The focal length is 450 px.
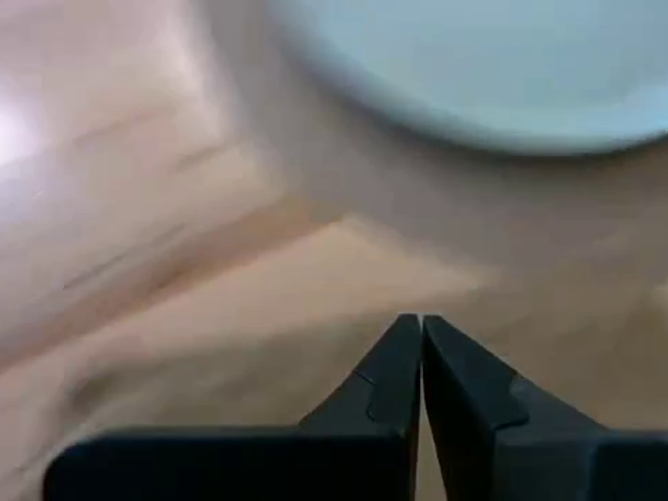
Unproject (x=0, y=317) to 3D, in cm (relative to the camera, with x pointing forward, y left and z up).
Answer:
(19.1, 13.1, -2.7)

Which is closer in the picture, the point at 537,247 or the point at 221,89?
the point at 537,247

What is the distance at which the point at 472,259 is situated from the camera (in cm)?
17.9

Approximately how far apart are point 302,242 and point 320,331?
38 millimetres

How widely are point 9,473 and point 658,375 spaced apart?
0.237 meters

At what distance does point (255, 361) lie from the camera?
174 mm

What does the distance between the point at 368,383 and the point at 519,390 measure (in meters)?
0.023

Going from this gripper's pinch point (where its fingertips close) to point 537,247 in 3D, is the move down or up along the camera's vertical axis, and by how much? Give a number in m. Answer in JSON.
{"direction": "up", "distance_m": 0.022}

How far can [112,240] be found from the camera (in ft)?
0.652

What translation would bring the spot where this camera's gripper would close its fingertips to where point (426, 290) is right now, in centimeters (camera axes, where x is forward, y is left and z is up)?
(6.9, -1.6, 0.4)

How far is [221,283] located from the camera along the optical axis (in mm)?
186

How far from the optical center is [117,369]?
0.178 meters

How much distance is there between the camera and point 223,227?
195mm

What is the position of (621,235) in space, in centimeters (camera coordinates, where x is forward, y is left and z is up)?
(17.5, -11.9, 0.6)

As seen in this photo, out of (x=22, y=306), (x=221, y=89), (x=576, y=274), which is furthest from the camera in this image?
(x=221, y=89)

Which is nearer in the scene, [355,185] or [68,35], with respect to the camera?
[355,185]

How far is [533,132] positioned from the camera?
0.586ft

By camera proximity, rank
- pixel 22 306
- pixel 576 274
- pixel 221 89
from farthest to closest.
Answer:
pixel 221 89
pixel 22 306
pixel 576 274

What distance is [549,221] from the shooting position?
0.181m

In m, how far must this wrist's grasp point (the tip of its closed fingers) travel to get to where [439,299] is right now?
0.070

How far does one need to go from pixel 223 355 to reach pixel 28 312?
0.082 metres

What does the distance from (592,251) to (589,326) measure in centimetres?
3.2

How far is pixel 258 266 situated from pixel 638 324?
0.498ft

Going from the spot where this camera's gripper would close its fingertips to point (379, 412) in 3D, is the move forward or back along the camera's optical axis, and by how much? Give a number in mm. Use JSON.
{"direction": "back", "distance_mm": 47}

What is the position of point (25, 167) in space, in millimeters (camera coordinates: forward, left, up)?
(216, 138, 37)

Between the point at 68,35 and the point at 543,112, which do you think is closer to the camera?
the point at 543,112

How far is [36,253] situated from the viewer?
0.656ft
